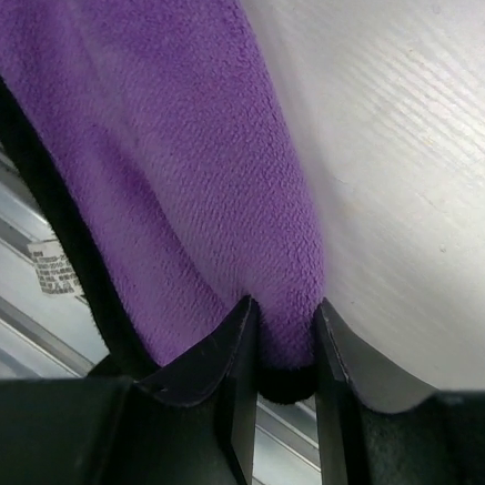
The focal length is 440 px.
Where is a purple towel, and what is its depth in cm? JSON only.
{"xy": [140, 82], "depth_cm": 13.0}
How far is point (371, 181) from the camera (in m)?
0.151
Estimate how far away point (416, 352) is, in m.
0.164
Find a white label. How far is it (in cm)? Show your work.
Location: (58, 281)
Opposite edges: (46, 241), (63, 295)
Apparent size = √((63 - 46)² + (295 - 241)²) = 57 px
Actual size ≈ 2.2 cm
Distance = focal length · actual size / apparent size = 440 · 2.2 / 57 = 17.0 cm
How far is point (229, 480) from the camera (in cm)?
8.3
